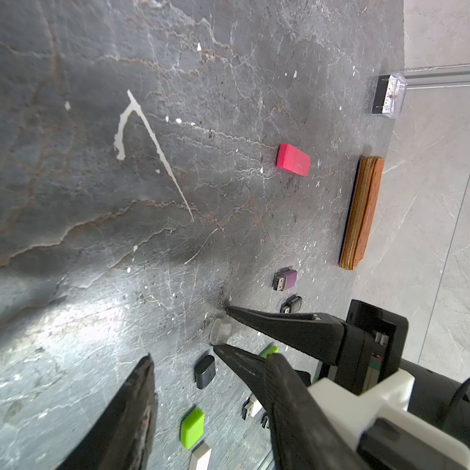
Measured along the approach axis, the fingertips are short of the purple drive near (286,279) by 152 mm.
Relative to the gripper, the purple drive near (286,279) is on the right.
